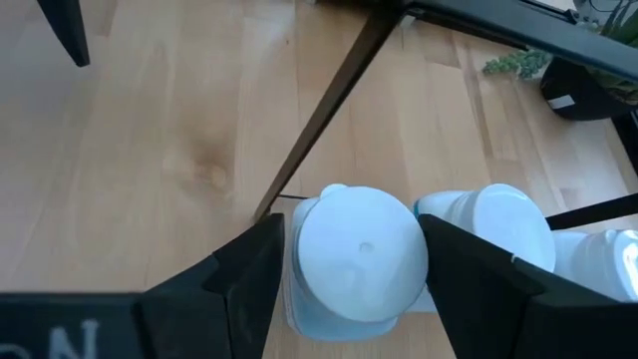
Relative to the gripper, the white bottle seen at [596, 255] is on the right.
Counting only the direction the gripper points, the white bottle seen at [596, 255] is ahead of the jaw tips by 1.5 centimetres.
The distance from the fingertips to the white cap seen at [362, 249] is 1.6 centimetres.
